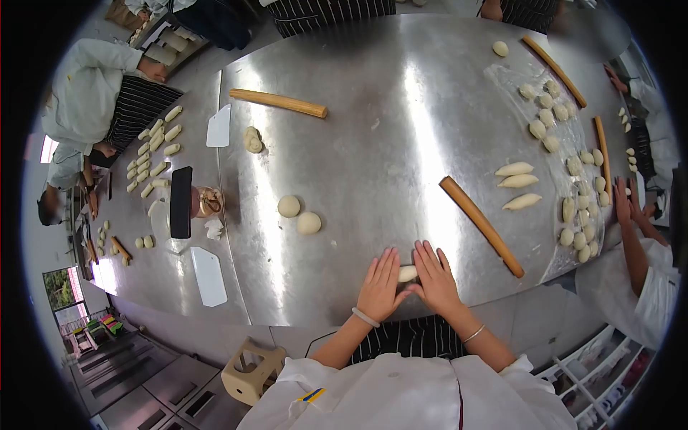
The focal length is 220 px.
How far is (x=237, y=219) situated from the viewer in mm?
496

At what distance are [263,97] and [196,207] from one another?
0.30 m

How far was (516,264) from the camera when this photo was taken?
39.3 cm

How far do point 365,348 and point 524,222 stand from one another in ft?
1.61

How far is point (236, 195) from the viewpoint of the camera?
491mm

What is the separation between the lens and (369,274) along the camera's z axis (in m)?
0.45

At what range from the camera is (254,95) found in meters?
0.44

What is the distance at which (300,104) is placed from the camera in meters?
0.43

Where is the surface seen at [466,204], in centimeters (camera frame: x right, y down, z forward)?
(23.1, -2.8, 40.2)

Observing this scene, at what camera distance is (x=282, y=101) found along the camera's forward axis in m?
0.43

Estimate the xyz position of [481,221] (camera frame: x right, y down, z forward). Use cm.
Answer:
(26.6, 0.6, 39.9)

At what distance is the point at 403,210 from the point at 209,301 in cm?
60.4

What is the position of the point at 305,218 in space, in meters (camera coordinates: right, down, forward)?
(-0.097, 0.000, 0.446)

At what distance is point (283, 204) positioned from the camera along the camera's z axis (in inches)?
17.69

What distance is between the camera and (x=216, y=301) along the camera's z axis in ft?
1.69

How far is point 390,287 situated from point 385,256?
6.7 centimetres
